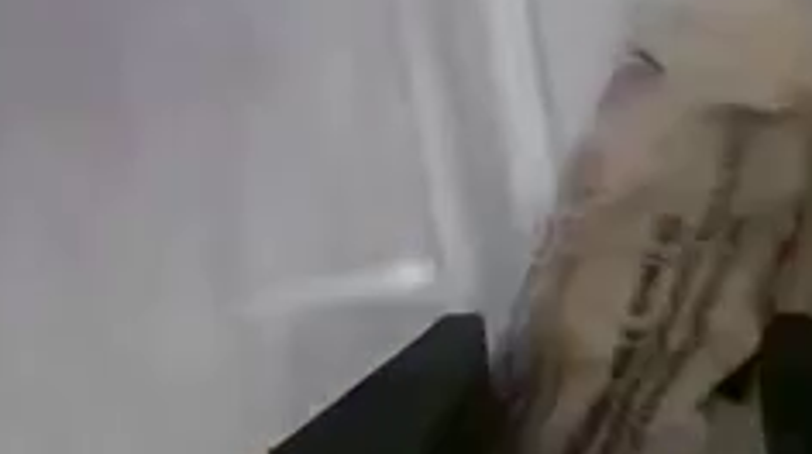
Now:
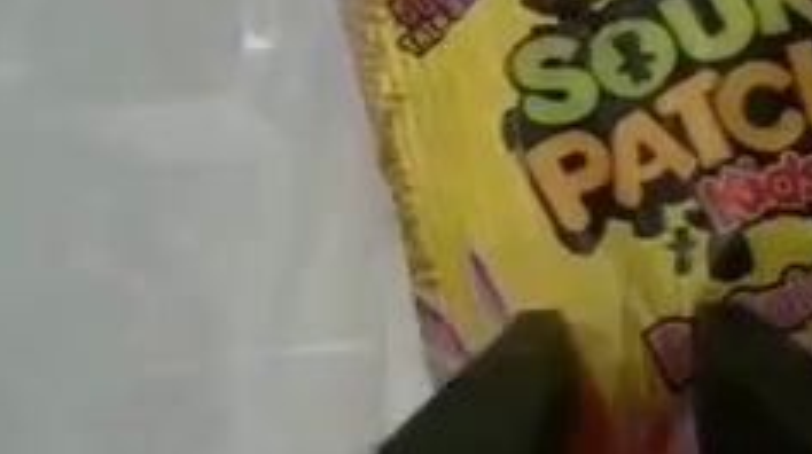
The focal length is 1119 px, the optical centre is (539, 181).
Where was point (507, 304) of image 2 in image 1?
moved
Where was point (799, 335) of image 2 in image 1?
on the gripper
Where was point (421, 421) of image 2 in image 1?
on the gripper
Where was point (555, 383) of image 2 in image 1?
on the gripper
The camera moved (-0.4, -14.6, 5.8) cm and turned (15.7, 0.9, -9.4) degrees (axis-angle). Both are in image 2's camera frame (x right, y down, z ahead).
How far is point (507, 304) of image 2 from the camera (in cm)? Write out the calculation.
Same point in image 1: it moved, so can't triangulate
Depth ≈ 10.6 cm
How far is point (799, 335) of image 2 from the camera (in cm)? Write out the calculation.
Same point in image 1: it moves with the camera, so can't triangulate
Depth ≈ 10.3 cm
